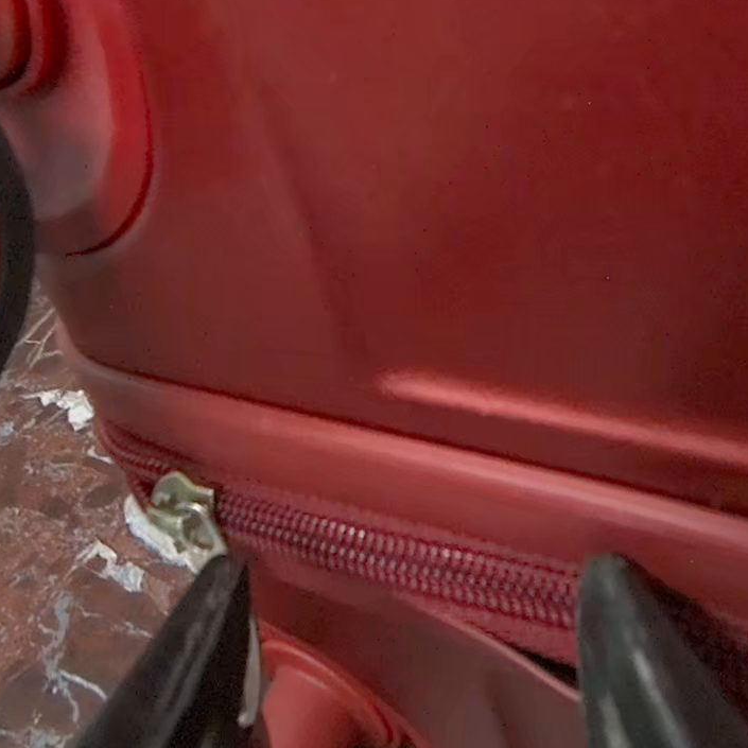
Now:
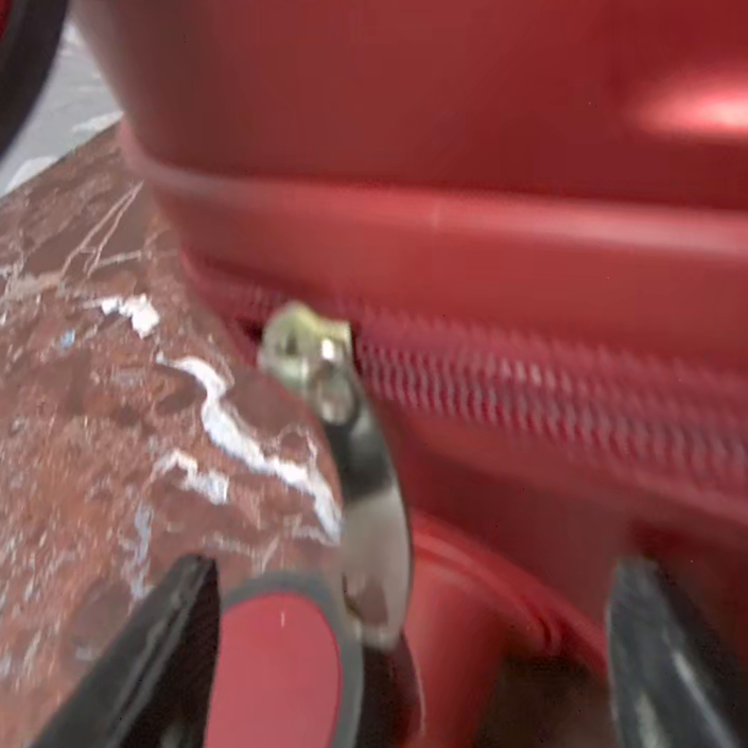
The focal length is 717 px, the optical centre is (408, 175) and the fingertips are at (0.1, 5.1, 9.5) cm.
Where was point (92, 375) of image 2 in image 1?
[26, 466]
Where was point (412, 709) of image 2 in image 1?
out of view
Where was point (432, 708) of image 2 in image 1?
out of view
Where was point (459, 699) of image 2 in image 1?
out of view
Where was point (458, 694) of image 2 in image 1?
out of view
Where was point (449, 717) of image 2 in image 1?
out of view
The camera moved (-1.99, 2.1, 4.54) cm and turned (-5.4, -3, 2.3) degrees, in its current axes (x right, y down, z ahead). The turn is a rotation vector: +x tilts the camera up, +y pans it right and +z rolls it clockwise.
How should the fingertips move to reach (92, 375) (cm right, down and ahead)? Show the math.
Match in image 1: (26, 466)
Lens distortion: small, but non-square pixels can throw off triangulation
Depth ≈ 30.9 cm
Right of the camera ≈ -13.6 cm
Down from the camera ≈ 8.0 cm
Offset = (right, down, depth) − fingertips = (-13.6, 8.0, 30.9) − (0.1, 5.1, 9.5) = (-13.7, 2.9, 21.4) cm
Would closing now pinch that exact spot? no
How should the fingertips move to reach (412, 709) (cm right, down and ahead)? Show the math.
Match in image 1: out of view, so can't triangulate
Depth ≈ 13.2 cm
Right of the camera ≈ 0.1 cm
Down from the camera ≈ 9.2 cm
Offset = (right, down, depth) − fingertips = (0.1, 9.2, 13.2) − (0.1, 5.1, 9.5) = (0.0, 4.1, 3.7) cm
Would closing now pinch that exact spot? no
